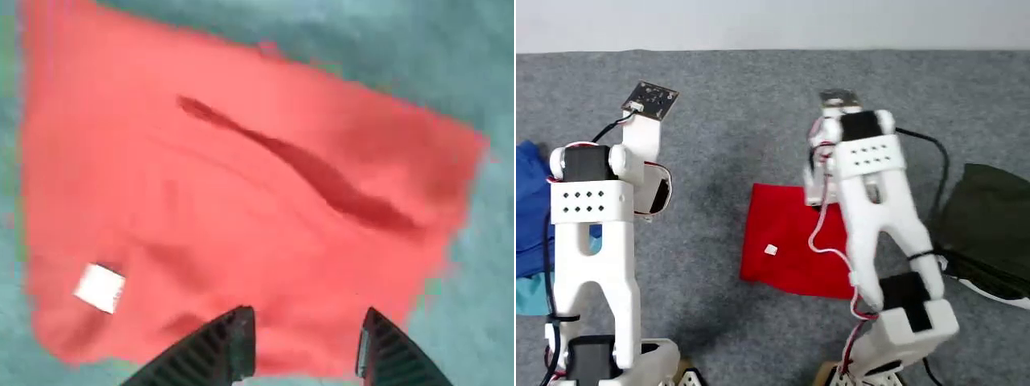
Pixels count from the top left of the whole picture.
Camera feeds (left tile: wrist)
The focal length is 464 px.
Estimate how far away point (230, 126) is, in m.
0.192
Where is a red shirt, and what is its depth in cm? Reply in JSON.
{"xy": [227, 195], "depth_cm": 20.4}
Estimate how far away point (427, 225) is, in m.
0.206
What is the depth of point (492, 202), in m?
0.202
